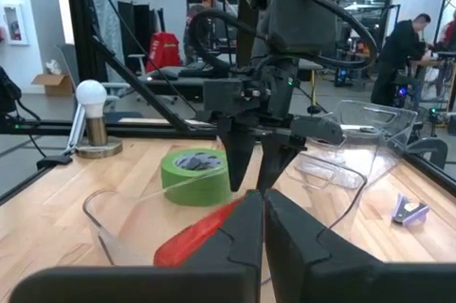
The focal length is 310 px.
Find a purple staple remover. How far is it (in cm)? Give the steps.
Position in the image: (405, 217)
Endpoints: (395, 207), (425, 219)
Size in pixels = √((425 − 395)² + (219 − 207)²) = 32 px
True size ≈ 4.8 cm
Distance from the camera = focal length × true size / size in pixels = 310 × 4.8 / 32 = 46.5 cm
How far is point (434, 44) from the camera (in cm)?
421.3
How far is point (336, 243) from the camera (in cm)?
6.6
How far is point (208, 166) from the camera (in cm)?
49.8
